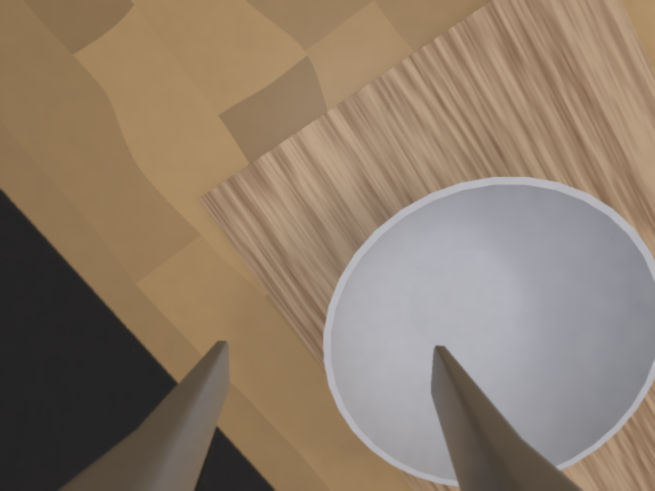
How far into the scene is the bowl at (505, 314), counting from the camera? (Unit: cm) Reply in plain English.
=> It's about 26.5 cm away.
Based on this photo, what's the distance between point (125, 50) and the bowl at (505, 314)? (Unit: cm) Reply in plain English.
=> Just about 21.9 cm.
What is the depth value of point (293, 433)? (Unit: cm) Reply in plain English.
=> Roughly 29.1 cm.
